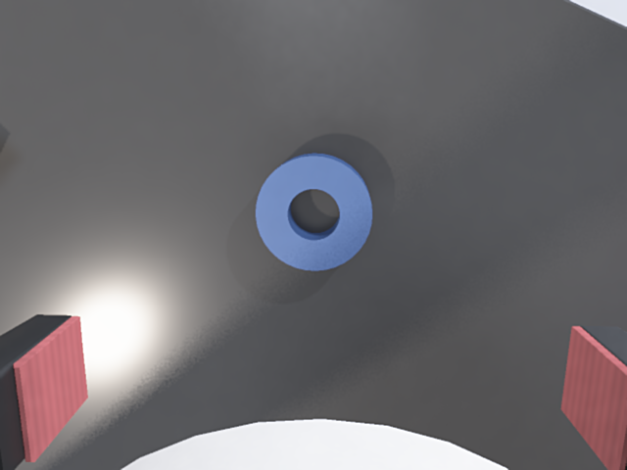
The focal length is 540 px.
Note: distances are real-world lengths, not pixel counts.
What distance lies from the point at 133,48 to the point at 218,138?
7.4 centimetres

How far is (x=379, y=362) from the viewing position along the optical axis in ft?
1.20

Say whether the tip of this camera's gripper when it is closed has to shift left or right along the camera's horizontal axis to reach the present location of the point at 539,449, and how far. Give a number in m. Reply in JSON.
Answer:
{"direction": "right", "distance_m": 0.156}

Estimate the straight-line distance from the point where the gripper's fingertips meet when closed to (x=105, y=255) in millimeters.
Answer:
278

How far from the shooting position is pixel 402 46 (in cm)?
31.8

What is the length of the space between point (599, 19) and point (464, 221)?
0.453ft

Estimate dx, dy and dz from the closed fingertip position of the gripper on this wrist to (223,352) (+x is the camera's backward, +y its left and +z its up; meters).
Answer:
(-0.250, 0.064, -0.053)

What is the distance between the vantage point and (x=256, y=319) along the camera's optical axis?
0.36m

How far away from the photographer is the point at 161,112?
1.101 feet

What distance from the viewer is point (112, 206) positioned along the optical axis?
35.2 cm

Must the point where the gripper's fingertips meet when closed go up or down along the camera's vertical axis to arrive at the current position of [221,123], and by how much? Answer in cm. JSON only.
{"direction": "up", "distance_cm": 9.8}

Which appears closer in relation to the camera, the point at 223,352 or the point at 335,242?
the point at 335,242

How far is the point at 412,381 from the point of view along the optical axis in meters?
0.37

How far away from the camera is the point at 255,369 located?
373 mm

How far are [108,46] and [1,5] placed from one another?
6.9cm

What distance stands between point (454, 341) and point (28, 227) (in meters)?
0.29

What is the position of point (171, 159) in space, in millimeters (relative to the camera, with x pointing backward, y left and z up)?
(-342, 90, 48)

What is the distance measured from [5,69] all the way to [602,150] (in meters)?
0.37

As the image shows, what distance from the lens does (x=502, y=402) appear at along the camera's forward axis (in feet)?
1.21

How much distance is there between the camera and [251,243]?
1.155 ft

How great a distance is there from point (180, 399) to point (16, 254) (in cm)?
15.1

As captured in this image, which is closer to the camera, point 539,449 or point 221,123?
point 221,123

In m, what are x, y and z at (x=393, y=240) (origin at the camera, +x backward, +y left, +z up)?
(-0.346, -0.052, -0.003)

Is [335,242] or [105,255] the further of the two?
[105,255]

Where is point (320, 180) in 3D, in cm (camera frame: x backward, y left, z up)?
(-32.0, -0.4, 3.3)
